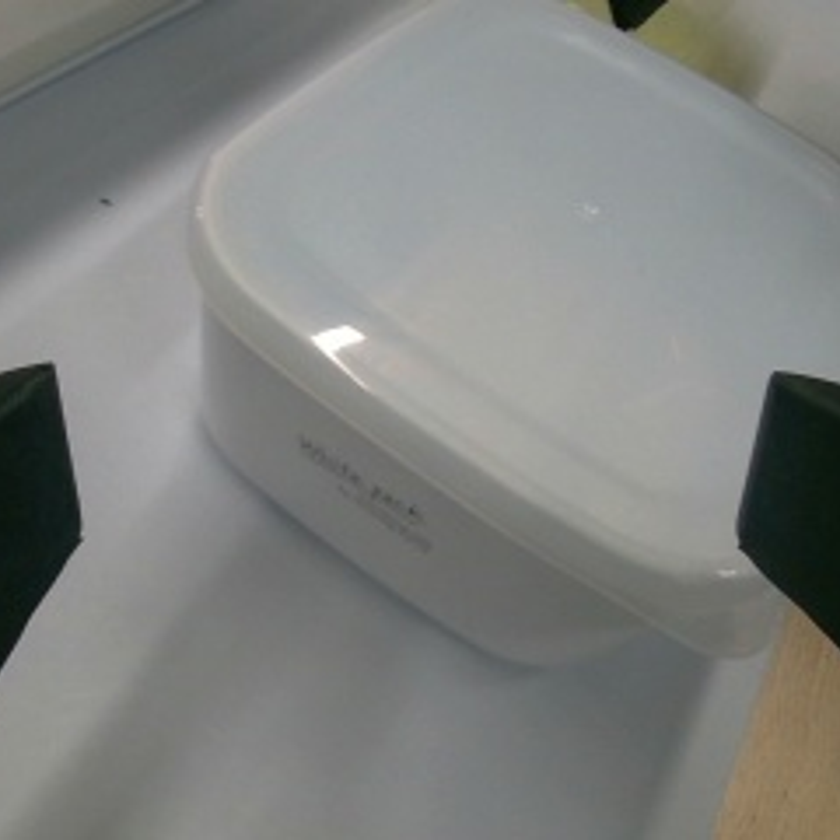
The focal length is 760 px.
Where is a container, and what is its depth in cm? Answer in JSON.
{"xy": [411, 386], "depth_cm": 11.2}
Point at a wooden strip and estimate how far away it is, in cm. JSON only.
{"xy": [817, 757], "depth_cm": 17.1}
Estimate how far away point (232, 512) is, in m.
0.16
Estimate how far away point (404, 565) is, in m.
0.15
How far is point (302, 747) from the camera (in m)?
0.14
